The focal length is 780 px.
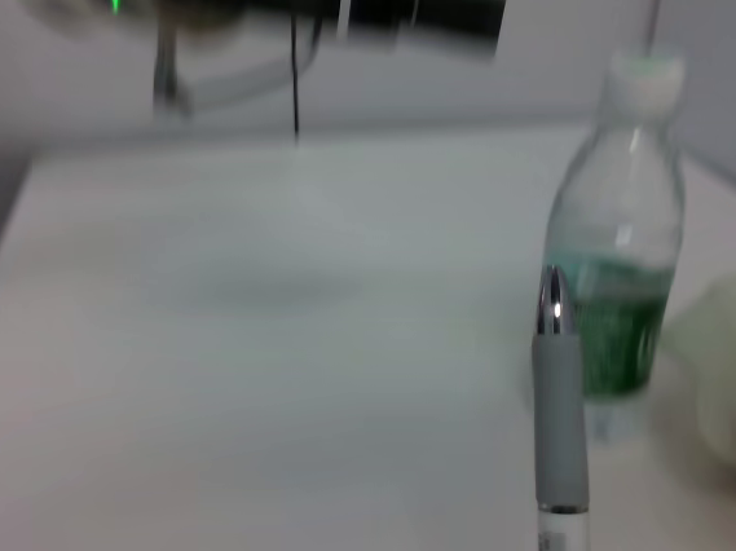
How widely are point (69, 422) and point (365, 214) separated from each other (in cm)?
28.8

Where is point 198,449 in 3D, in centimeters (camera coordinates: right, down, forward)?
(-8.3, 8.5, 38.3)

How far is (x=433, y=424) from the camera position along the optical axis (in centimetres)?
40.0

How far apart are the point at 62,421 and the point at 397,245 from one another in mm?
263

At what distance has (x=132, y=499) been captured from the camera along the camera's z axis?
354 millimetres

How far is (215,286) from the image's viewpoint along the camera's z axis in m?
0.516

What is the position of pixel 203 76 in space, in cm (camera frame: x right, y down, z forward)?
(-15.4, -18.7, 74.5)

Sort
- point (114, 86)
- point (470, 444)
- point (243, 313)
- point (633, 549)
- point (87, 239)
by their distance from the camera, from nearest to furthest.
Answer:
point (633, 549), point (470, 444), point (243, 313), point (87, 239), point (114, 86)

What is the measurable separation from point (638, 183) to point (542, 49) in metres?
0.491

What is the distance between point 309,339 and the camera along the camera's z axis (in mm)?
465

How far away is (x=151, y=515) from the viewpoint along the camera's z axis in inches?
13.63

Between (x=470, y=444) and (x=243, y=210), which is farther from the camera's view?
(x=243, y=210)

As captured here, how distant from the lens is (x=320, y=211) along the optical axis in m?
0.616

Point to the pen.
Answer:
(559, 428)

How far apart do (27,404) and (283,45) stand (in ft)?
1.493

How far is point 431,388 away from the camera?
16.77 inches

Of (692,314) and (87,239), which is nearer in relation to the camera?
(692,314)

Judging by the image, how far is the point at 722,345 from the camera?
1.325 feet

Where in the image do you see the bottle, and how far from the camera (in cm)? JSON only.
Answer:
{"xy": [622, 273], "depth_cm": 35.0}
